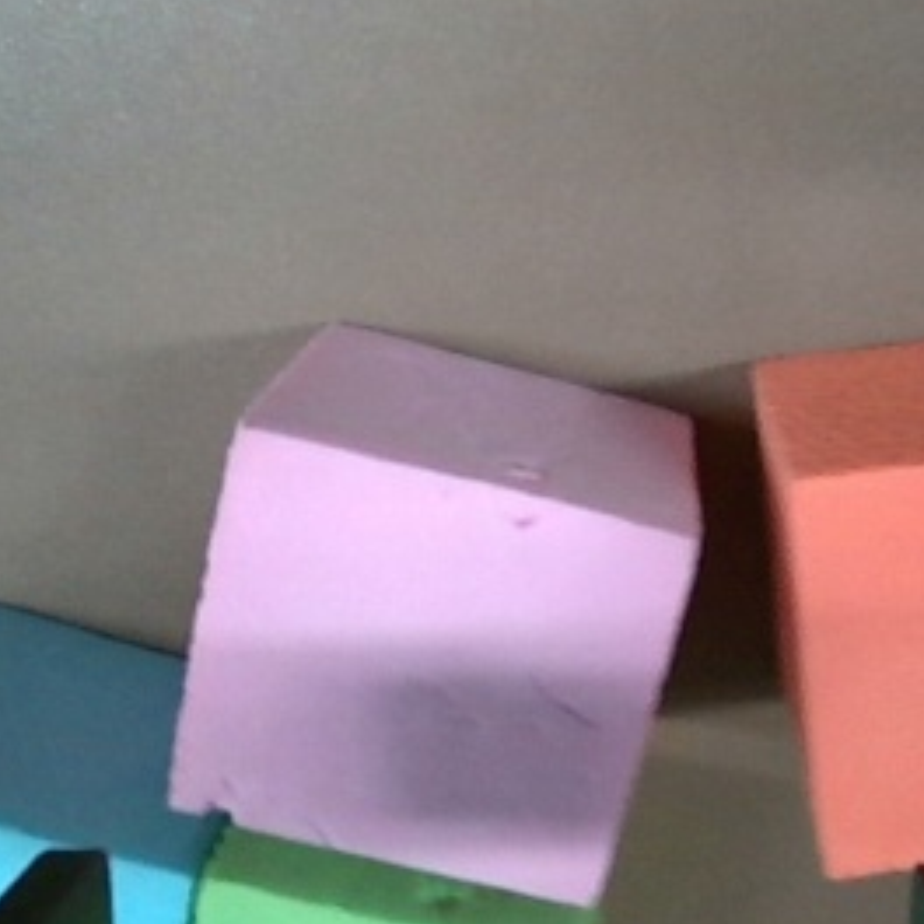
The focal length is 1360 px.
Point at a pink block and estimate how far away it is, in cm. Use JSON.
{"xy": [453, 554], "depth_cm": 18.2}
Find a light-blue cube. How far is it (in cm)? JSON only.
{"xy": [15, 740], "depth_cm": 21.7}
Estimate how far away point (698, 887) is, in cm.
26.5
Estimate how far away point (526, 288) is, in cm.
23.1
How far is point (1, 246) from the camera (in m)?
0.23
